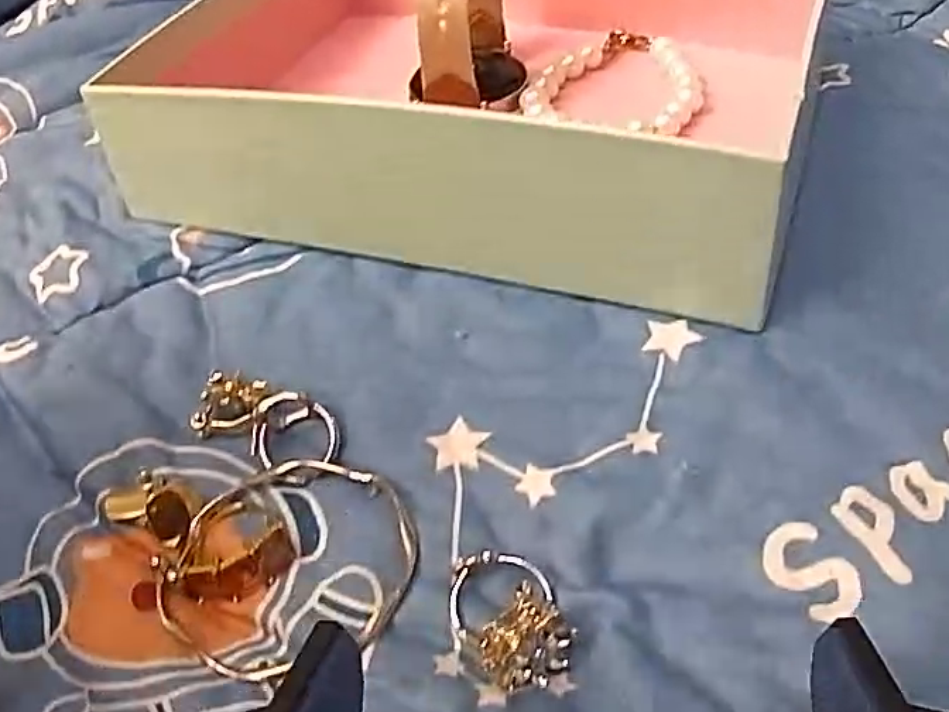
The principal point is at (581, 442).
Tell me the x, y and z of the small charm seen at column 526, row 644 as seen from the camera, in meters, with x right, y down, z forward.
(-0.010, 0.044, 0.155)

